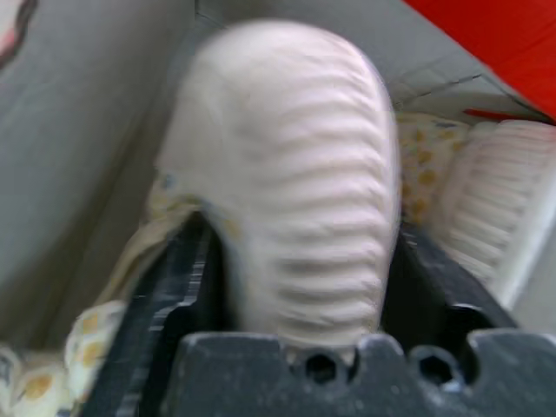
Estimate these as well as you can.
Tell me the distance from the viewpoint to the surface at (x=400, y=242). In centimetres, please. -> 6.9
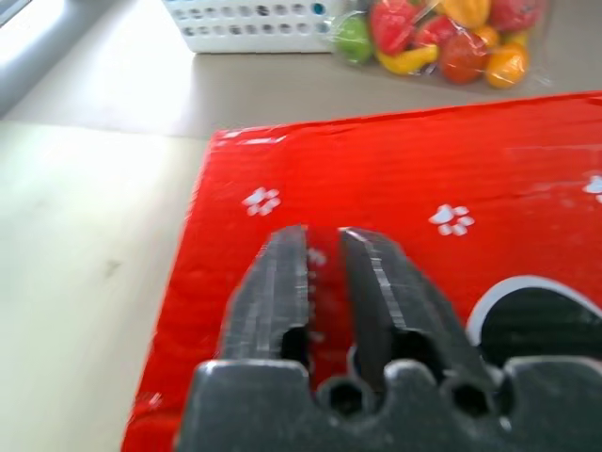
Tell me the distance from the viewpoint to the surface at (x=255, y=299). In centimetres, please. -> 6.9
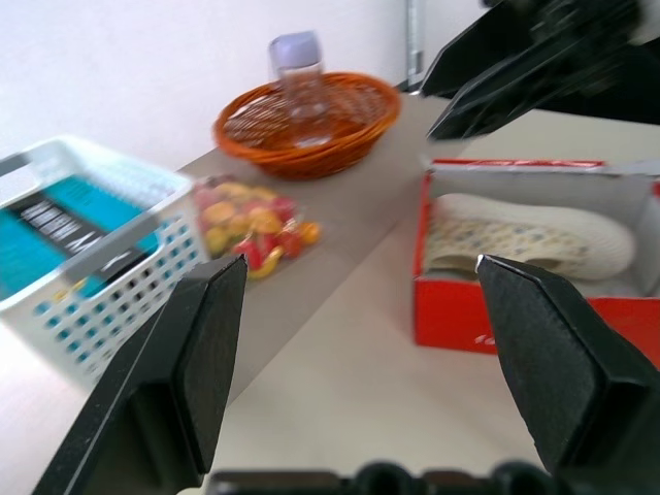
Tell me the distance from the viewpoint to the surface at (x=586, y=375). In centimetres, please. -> 6.2
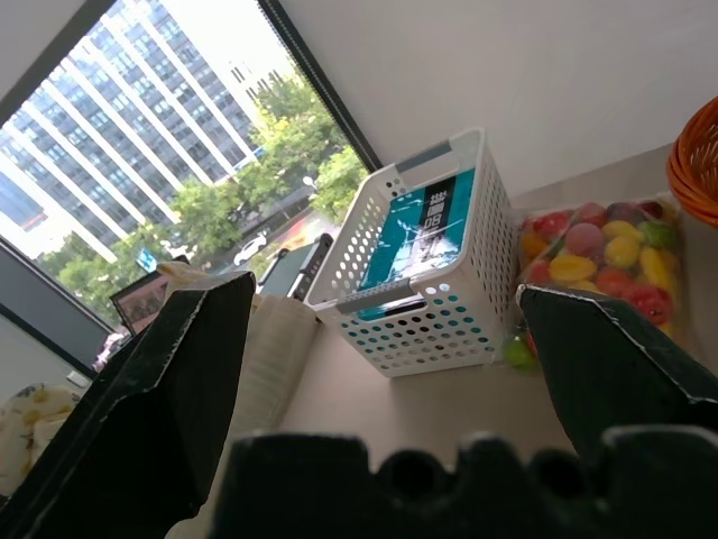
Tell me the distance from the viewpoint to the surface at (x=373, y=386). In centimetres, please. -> 49.8
